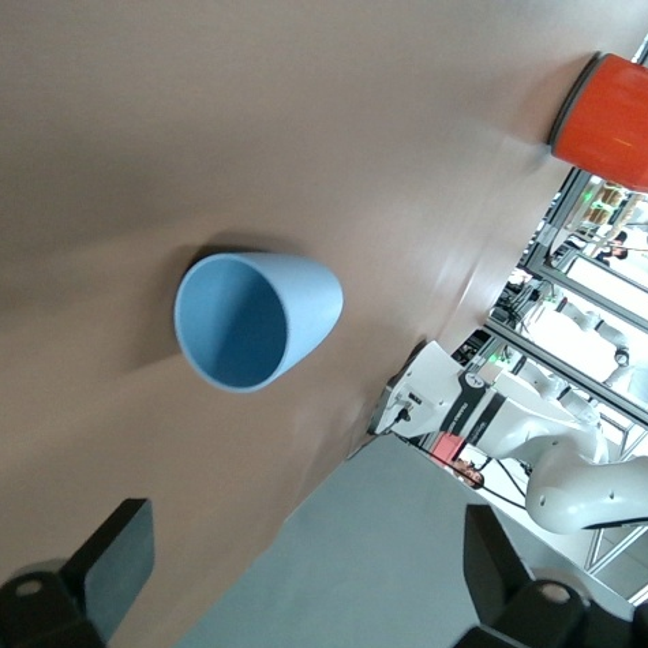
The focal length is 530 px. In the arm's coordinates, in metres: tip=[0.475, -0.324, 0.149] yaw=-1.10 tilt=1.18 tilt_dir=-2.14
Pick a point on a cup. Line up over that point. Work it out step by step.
Cup: at (251, 310)
Going straight down, the gripper lands at: (20, 292)
Error right in the picture ≈ 0.098 m
Error up in the picture ≈ -0.112 m
Picture right, in the arm's axes = (cos(yaw), sin(yaw)) = (cos(-1.10), sin(-1.10)) = (0.454, -0.891)
Picture up, in the arm's axes = (-sin(yaw), cos(yaw)) = (0.891, 0.454)
Move = error right × picture right + error up × picture up = 0.098 × (0.454, -0.891) + (-0.112) × (0.891, 0.454) = (-0.055, -0.138) m
Target = tip + move = (0.475, -0.324) + (-0.055, -0.138) = (0.420, -0.462) m
Length of the move = √((-0.055)² + (-0.138)²) = 0.149 m
Lined up before the move (within 0.02 m)? 0.149 ≥ 0.02, so no
